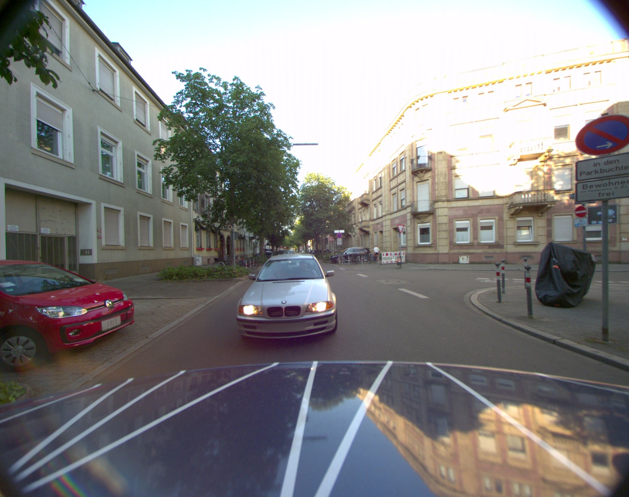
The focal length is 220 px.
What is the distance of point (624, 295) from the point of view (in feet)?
22.2

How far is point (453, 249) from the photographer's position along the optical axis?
17630 millimetres

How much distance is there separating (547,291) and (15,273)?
1082 centimetres

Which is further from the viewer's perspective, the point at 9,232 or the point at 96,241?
the point at 96,241

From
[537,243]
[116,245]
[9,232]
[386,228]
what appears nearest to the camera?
[9,232]

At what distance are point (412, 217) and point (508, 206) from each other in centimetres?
660

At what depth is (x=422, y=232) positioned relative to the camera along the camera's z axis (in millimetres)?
22318

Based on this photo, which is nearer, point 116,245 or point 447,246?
point 116,245

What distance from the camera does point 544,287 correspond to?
544 centimetres

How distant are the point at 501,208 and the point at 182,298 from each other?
2133cm

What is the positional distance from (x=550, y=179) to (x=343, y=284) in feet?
58.6

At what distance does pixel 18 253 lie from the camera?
7991 mm

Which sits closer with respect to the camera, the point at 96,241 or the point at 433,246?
the point at 96,241

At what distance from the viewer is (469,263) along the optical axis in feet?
56.4

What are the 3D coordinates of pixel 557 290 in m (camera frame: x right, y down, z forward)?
(5.63, 0.92, 5.15)

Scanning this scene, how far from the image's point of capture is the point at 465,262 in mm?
17252

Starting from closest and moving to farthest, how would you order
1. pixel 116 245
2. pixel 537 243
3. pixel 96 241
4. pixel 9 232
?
pixel 9 232, pixel 96 241, pixel 116 245, pixel 537 243

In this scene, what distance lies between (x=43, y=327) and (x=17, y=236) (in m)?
8.69

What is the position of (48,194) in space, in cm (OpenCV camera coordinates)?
(-1021, -217, 843)

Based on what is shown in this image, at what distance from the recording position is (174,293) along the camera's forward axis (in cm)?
888

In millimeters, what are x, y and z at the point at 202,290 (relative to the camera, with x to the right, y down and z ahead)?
(-4854, 1679, 9456)

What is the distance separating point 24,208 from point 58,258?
2544 mm

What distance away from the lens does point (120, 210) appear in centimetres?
1199
